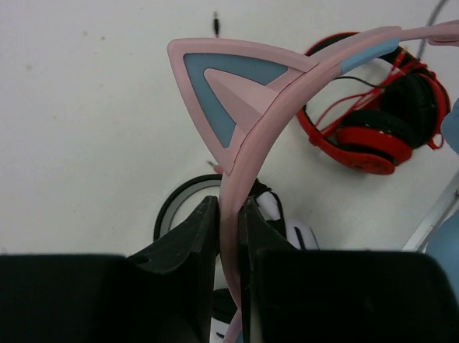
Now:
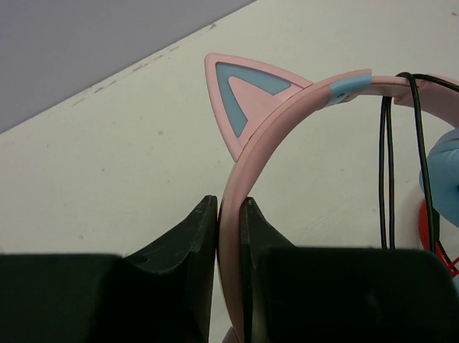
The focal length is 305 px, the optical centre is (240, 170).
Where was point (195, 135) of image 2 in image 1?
[68, 61]
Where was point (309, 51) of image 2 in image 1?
out of view
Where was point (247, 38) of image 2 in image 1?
out of view
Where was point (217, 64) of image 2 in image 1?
moved
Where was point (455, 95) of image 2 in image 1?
moved
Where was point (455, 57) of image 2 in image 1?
out of view
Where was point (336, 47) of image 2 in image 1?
out of view
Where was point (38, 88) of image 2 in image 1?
out of view
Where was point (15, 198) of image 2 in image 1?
out of view
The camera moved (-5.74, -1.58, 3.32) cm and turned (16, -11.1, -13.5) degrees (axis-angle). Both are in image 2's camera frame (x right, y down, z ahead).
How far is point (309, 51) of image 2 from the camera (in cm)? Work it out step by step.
Same point in image 1: out of view, so can't triangulate
Depth ≈ 49.9 cm
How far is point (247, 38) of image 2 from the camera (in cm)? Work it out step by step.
Same point in image 1: out of view, so can't triangulate
Depth ≈ 52.7 cm
